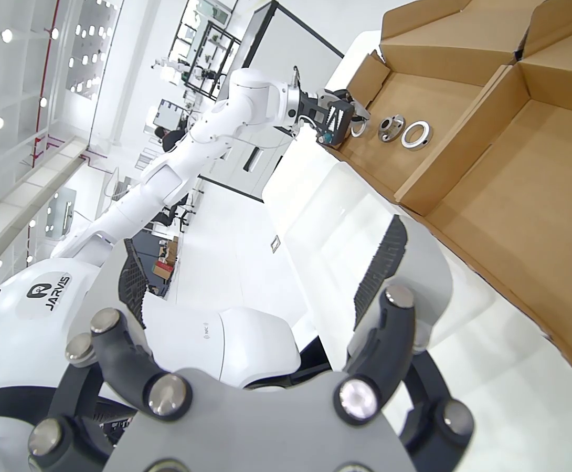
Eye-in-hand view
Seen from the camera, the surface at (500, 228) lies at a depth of 0.3 m.
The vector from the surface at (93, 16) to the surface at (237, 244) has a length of 5.6 m.
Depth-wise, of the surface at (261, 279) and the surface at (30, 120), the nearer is the surface at (261, 279).
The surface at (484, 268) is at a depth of 0.3 m.
